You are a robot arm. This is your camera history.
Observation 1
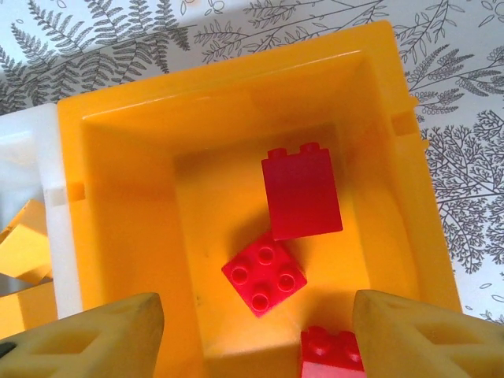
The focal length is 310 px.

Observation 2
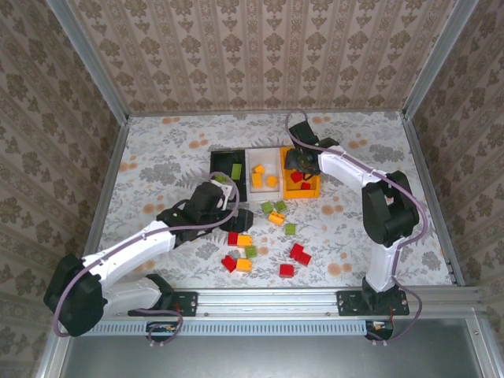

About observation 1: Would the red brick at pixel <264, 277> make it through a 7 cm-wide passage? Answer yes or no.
Yes.
